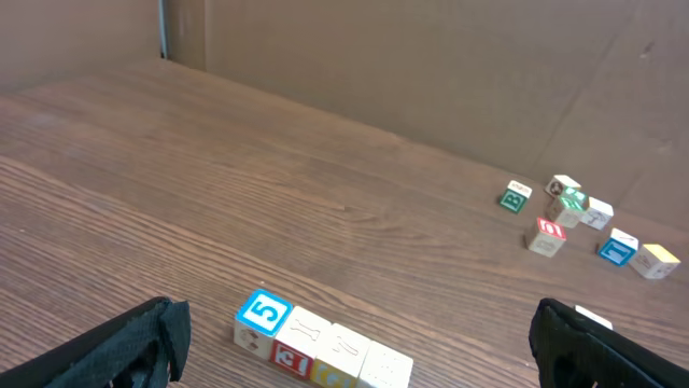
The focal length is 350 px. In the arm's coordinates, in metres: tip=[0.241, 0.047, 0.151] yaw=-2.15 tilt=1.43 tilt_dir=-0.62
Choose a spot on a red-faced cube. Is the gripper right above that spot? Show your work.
Red-faced cube: at (305, 328)
Going straight down, the gripper lands: below the picture
Error right in the picture ≈ 0.003 m
Error up in the picture ≈ 0.085 m
Picture right, in the arm's axes = (cos(yaw), sin(yaw)) = (cos(-2.15), sin(-2.15)) = (-0.547, -0.837)
Picture up, in the arm's axes = (-sin(yaw), cos(yaw)) = (0.837, -0.547)
Move = error right * picture right + error up * picture up = 0.003 * (-0.547, -0.837) + 0.085 * (0.837, -0.547) = (0.070, -0.049) m
Goal = tip + move = (0.241, 0.047) + (0.070, -0.049) = (0.311, -0.002) m
Length of the move = sqrt(0.070^2 + (-0.049)^2) = 0.085 m
Lined up (within 0.02 m)? 0.085 >= 0.02, so no
